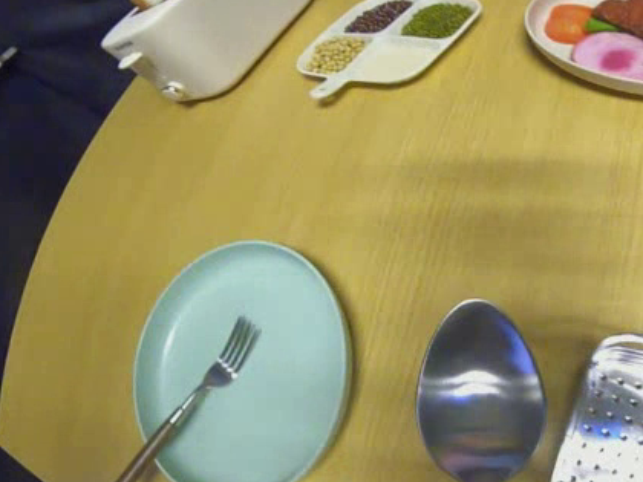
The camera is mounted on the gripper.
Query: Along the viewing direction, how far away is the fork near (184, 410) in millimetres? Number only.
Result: 364
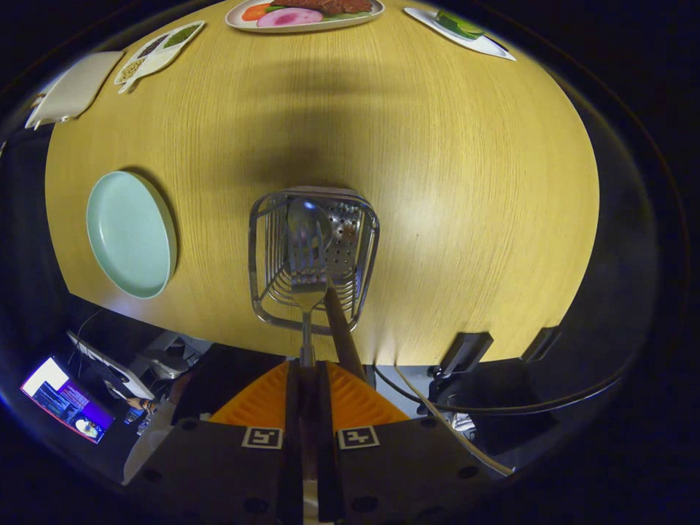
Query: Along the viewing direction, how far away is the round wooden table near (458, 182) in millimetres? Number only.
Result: 205
